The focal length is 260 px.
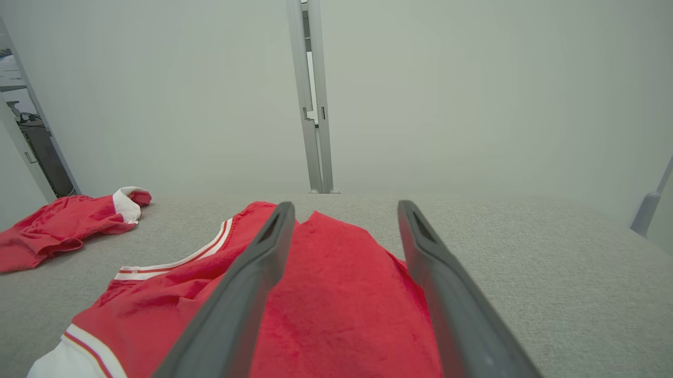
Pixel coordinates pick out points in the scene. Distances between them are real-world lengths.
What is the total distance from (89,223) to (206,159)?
48.9cm

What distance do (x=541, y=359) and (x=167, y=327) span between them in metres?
0.327

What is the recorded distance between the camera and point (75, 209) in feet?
1.400

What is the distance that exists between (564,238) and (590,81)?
1.732ft

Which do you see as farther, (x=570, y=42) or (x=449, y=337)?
(x=570, y=42)

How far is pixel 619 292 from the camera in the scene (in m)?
0.257

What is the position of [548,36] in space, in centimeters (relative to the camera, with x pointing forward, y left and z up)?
(58.9, -50.1, 35.9)

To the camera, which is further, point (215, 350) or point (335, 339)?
point (335, 339)

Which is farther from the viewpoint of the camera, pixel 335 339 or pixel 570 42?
pixel 570 42

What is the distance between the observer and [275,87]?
2.423 ft

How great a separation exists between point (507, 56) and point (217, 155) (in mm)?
870

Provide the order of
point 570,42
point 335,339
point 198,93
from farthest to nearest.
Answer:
point 198,93 → point 570,42 → point 335,339

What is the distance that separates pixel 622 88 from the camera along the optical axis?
604mm

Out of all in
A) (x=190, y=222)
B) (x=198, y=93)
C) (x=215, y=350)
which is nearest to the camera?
(x=215, y=350)

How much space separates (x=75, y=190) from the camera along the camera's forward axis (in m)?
1.011

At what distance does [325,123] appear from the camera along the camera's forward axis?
0.759 metres

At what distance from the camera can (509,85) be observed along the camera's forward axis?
643 mm

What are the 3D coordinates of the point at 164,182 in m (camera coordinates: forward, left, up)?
(0.929, 0.623, 0.020)

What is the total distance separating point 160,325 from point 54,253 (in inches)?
12.50

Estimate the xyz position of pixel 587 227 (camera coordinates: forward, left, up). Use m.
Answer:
(0.366, -0.367, -0.058)

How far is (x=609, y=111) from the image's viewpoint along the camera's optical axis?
0.628m

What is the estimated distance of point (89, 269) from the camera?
1.123 feet

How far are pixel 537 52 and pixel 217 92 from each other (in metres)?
0.855
